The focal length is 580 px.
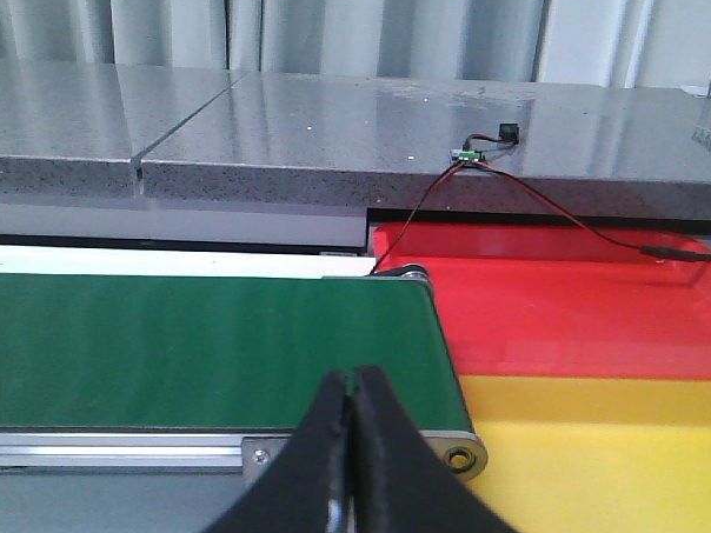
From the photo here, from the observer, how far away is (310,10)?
114.7 centimetres

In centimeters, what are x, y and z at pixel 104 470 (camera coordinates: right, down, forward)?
(-11.7, 9.5, 27.3)

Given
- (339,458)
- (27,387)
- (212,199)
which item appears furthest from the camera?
(212,199)

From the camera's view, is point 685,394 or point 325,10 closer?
point 685,394

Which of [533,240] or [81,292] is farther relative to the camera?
[533,240]

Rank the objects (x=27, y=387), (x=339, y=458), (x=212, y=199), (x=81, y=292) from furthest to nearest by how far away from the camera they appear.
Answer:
(x=212, y=199)
(x=81, y=292)
(x=27, y=387)
(x=339, y=458)

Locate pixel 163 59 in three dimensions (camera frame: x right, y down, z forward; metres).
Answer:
(-0.391, -0.421, 1.175)

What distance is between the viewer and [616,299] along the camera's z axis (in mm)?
531

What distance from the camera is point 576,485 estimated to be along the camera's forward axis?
335 millimetres

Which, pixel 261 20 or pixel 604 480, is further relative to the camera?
pixel 261 20

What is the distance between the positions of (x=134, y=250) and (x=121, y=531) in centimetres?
36.1

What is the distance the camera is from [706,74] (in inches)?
44.46

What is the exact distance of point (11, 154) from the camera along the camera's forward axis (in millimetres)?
547

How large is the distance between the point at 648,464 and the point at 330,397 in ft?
1.064

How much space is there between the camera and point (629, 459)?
1.164 feet

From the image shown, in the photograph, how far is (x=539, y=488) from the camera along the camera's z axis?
331 millimetres

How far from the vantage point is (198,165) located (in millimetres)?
547

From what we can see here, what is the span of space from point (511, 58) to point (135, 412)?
3.619 ft

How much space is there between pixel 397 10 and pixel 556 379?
96.9cm

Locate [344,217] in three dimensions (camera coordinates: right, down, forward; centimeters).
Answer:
(-1.1, -5.0, 58.4)

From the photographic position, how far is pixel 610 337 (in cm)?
47.4

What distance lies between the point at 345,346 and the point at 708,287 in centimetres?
38.9
